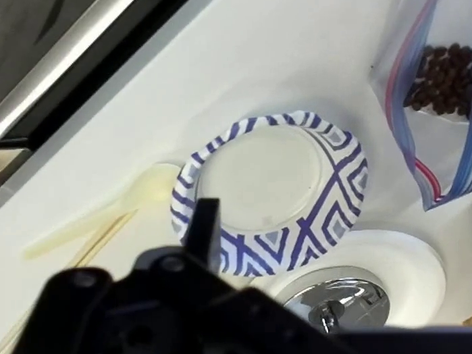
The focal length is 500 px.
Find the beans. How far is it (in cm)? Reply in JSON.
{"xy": [443, 80], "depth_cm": 37.9}
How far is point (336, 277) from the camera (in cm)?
46.7
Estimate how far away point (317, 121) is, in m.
0.335
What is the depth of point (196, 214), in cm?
14.2
